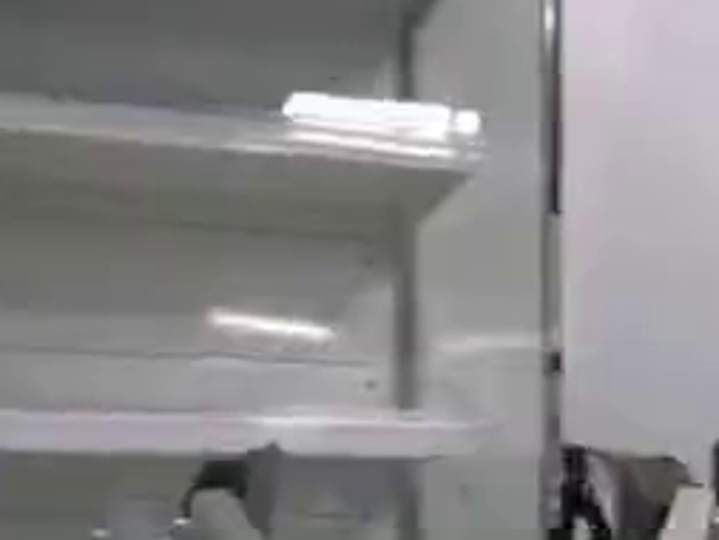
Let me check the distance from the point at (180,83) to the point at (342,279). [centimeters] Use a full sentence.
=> The direct distance between the point at (180,83) and the point at (342,279) works out to 39.8 cm.
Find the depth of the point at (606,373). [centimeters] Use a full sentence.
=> Seen from the camera, the point at (606,373) lies at a depth of 177.2 cm.
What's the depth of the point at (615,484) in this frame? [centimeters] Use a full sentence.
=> The distance from the camera to the point at (615,484) is 124.6 cm.
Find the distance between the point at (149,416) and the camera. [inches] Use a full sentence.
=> The distance from the camera to the point at (149,416) is 39.0 in.
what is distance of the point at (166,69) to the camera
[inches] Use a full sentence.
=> The distance from the camera to the point at (166,69) is 57.7 in.
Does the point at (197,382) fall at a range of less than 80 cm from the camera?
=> no
